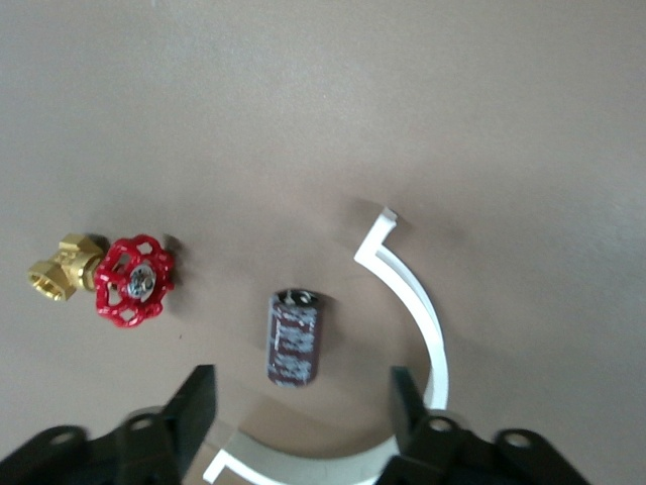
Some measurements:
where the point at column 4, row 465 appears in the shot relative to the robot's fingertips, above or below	below
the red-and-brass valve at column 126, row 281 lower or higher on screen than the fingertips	higher
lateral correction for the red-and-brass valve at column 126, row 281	left
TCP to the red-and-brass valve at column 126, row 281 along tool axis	3.9 centimetres
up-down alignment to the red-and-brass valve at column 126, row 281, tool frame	4.1 centimetres up
